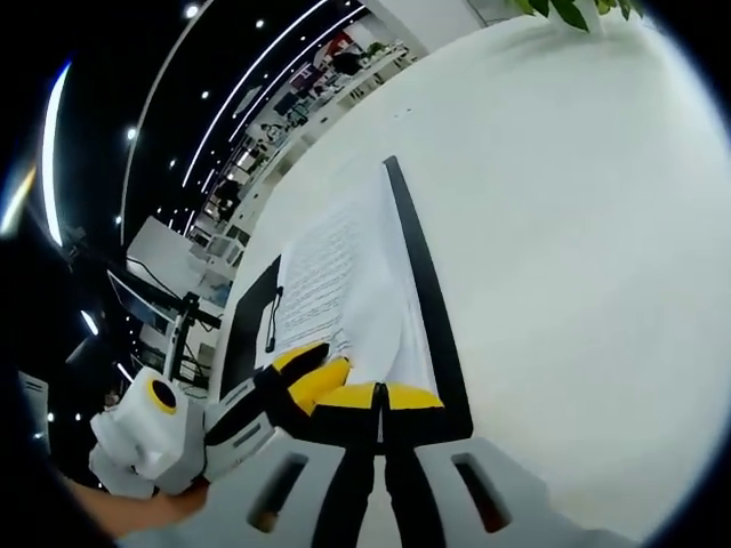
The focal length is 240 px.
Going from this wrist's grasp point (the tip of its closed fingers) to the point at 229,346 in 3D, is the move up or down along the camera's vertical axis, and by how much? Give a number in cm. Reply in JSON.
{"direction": "down", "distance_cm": 8.7}

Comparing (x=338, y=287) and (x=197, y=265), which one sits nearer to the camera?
(x=338, y=287)

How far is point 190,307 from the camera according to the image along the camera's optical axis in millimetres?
549

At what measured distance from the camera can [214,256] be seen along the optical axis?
287.5 cm

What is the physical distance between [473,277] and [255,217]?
282.2 cm

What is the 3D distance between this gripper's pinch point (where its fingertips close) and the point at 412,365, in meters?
0.022

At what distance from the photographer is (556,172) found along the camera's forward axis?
0.123m

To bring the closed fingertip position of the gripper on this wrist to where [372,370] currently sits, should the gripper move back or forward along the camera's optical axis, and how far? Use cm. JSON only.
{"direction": "forward", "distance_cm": 2.1}

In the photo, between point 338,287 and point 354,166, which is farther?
point 354,166

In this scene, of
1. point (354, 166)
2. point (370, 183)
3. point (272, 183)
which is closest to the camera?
point (370, 183)

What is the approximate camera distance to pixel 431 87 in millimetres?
360

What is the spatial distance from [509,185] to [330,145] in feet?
2.072

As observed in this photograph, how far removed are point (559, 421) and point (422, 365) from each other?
0.082 metres

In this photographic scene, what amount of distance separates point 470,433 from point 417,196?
19.8 centimetres

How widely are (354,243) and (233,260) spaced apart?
331.7 centimetres

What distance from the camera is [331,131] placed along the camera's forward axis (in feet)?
2.523

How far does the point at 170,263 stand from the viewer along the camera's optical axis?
3110mm

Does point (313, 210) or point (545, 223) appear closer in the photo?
point (545, 223)

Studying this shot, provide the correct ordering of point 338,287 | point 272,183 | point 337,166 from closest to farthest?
point 338,287, point 337,166, point 272,183

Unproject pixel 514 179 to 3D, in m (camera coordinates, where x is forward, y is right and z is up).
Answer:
(0.148, 0.104, 0.074)

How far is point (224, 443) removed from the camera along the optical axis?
0.358 ft

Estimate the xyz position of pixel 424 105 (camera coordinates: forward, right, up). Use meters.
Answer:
(0.327, 0.084, 0.296)

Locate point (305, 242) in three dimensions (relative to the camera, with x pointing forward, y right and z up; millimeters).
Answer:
(334, -100, 52)

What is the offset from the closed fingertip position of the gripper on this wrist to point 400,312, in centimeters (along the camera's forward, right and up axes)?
(3.0, 1.2, 4.0)

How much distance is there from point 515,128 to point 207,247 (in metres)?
3.584

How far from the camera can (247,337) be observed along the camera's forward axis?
375 millimetres

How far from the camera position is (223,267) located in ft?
9.851
